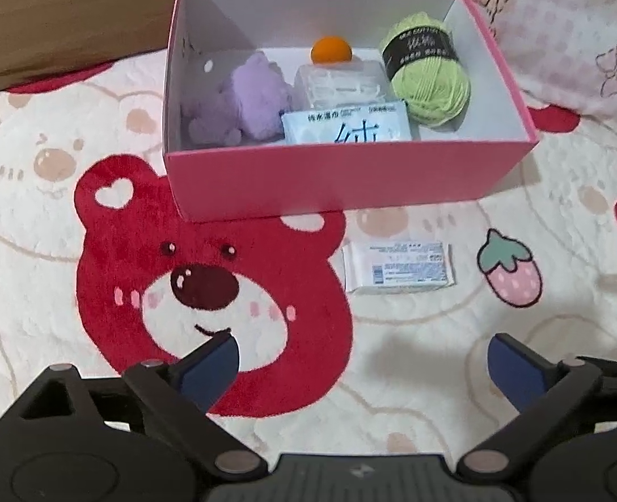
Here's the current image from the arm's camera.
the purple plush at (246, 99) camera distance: 13.9 inches
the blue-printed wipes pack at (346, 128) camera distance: 14.2 inches
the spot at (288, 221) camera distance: 14.1 inches
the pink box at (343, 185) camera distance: 12.7 inches
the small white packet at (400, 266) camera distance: 13.3 inches
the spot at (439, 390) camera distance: 12.4 inches
